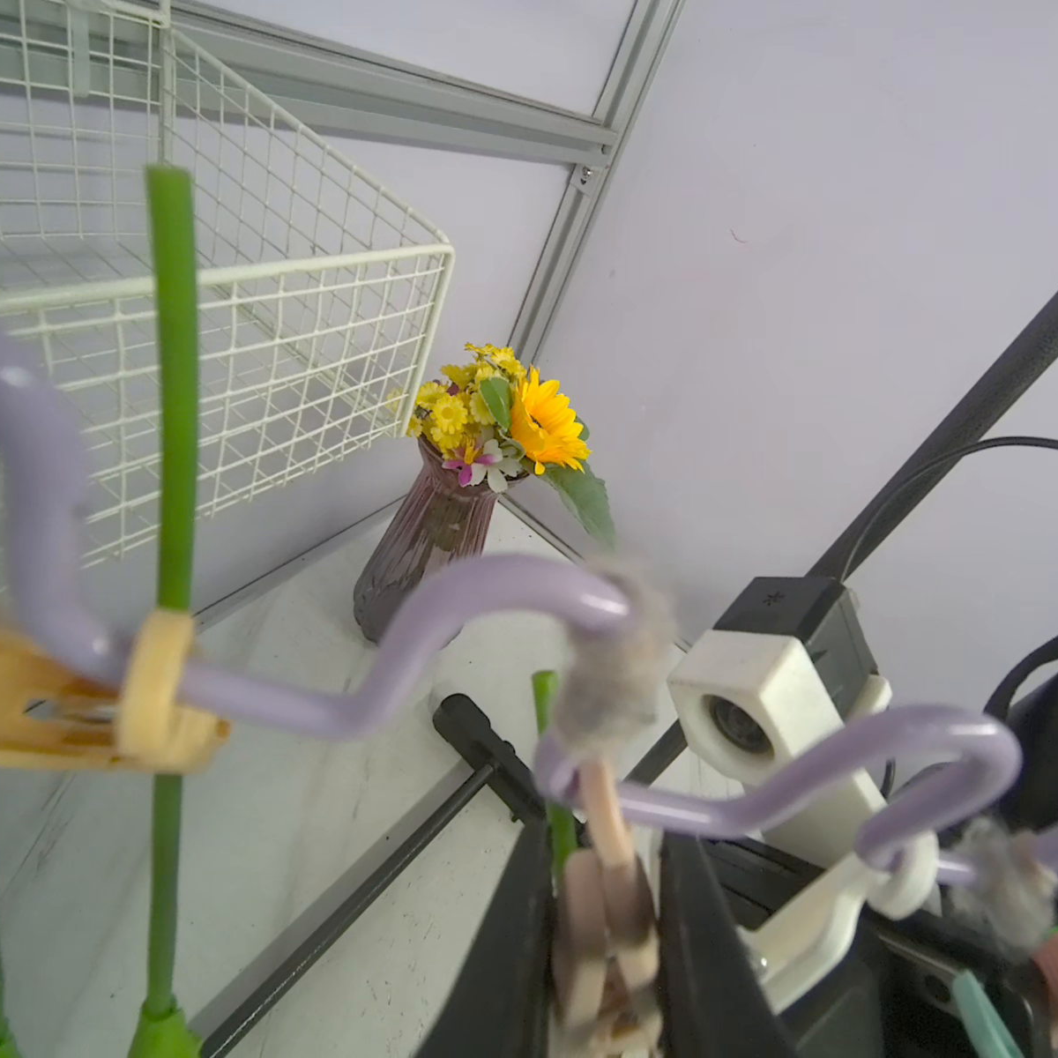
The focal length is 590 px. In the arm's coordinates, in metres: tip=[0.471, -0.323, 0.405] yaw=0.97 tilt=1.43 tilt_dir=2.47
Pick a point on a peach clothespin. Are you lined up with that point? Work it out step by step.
Peach clothespin: at (605, 906)
Spot straight below the gripper: (612, 857)
Gap right in the picture ≈ -0.004 m
Gap up in the picture ≈ -0.011 m
Picture right, in the arm's axes = (cos(yaw), sin(yaw)) = (cos(0.97), sin(0.97)) = (0.565, 0.825)
Picture up, in the arm's axes = (-sin(yaw), cos(yaw)) = (-0.825, 0.565)
Move = gap right * picture right + gap up * picture up = -0.004 * (0.565, 0.825) + (-0.011) * (-0.825, 0.565) = (0.007, -0.010) m
New position = tip + move = (0.471, -0.323) + (0.007, -0.010) = (0.478, -0.333) m
Length of the move = sqrt(0.007^2 + (-0.010)^2) = 0.012 m
Lined up (within 0.02 m)? 0.012 < 0.02, so yes
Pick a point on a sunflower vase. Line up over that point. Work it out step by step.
Sunflower vase: at (438, 530)
Spot straight below the gripper: (612, 857)
Gap right in the picture ≈ -0.045 m
Gap up in the picture ≈ 0.339 m
Picture right, in the arm's axes = (cos(yaw), sin(yaw)) = (cos(0.97), sin(0.97)) = (0.565, 0.825)
Picture up, in the arm's axes = (-sin(yaw), cos(yaw)) = (-0.825, 0.565)
Move = gap right * picture right + gap up * picture up = -0.045 * (0.565, 0.825) + 0.339 * (-0.825, 0.565) = (-0.305, 0.154) m
New position = tip + move = (0.471, -0.323) + (-0.305, 0.154) = (0.166, -0.169) m
Length of the move = sqrt((-0.305)^2 + 0.154^2) = 0.342 m
Lined up already (within 0.02 m)? 0.342 >= 0.02, so no
